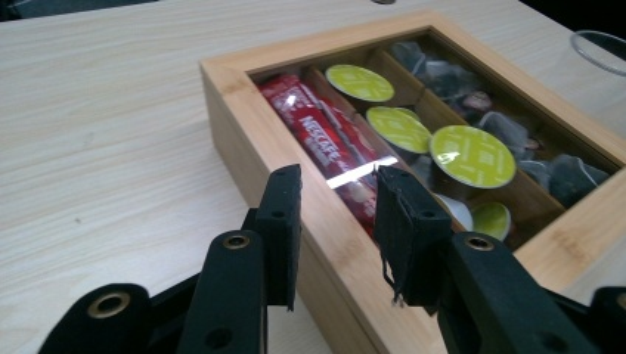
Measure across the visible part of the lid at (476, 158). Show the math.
Physical size ≈ 5.3 cm
Edges: (433, 137), (512, 176)
Size in pixels = √((512 - 433)² + (176 - 137)²) = 88 px
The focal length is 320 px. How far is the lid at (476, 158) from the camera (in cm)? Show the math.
Distance = focal length × physical size / size in pixels = 320 × 5.3 / 88 = 19.3 cm
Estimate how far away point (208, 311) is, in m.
0.05
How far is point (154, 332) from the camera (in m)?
0.06
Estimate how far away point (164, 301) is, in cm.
6.4
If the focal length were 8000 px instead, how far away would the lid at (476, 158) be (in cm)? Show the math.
Distance = focal length × physical size / size in pixels = 8000 × 5.3 / 88 = 481.8 cm
